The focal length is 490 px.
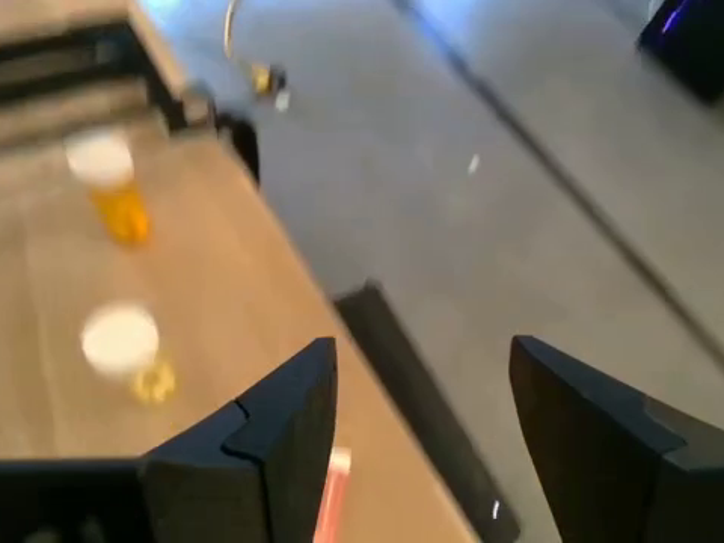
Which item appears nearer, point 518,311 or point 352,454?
point 352,454

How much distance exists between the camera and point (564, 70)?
210.6 centimetres

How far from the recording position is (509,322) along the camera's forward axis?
57.22 inches

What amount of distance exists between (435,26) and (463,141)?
0.67 metres

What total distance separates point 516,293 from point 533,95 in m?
0.95

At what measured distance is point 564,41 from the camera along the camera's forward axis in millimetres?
2209

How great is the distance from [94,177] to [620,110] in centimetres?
226.4

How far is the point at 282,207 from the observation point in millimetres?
1545

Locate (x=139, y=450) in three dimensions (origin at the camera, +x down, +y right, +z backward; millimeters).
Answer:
(83, -102, -230)

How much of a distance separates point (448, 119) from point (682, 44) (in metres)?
1.20

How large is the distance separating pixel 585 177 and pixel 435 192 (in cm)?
61.6

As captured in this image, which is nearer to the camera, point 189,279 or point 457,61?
point 189,279

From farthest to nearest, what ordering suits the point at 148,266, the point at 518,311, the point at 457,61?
the point at 457,61 → the point at 518,311 → the point at 148,266

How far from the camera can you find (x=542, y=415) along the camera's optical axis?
3.47 inches

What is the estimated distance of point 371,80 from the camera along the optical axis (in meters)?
1.89

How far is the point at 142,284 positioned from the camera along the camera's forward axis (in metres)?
0.27

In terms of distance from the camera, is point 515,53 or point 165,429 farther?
point 515,53

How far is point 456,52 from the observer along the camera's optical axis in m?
2.06

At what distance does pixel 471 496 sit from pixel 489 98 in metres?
1.65

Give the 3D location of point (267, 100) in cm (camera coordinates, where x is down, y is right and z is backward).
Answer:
(-60.9, -33.3, -175.9)

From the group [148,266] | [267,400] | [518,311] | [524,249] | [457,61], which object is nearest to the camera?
[267,400]

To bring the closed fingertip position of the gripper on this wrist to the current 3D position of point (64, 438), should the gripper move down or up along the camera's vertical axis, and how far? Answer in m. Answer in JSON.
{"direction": "down", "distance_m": 0.057}

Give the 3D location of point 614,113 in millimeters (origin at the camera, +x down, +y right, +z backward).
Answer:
(-665, 1066, -2006)

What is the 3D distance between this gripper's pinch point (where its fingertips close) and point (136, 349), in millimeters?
131

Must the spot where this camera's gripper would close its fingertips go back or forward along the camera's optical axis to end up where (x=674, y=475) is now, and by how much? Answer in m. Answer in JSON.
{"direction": "back", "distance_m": 0.054}

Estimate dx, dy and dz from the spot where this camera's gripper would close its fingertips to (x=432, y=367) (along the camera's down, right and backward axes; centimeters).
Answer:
(24.7, 18.0, -124.3)

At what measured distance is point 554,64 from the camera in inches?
83.23
